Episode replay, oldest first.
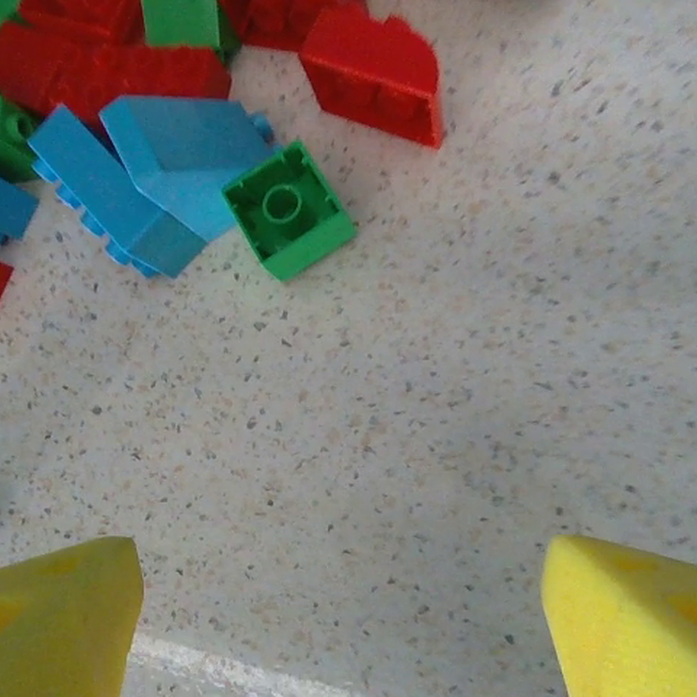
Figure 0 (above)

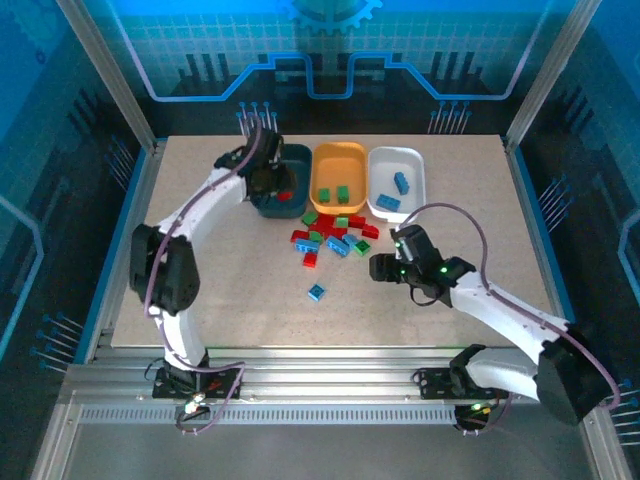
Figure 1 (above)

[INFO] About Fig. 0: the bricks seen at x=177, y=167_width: 0.04 m
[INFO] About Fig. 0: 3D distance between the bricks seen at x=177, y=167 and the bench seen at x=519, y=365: 0.12 m
